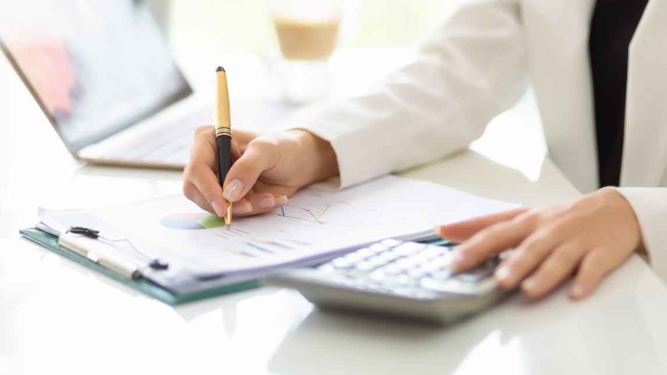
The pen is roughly 11 mm across.
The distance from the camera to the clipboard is 599 mm.
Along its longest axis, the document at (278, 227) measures 305 mm.
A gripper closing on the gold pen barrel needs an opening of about 10 mm.
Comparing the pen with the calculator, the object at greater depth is the pen.
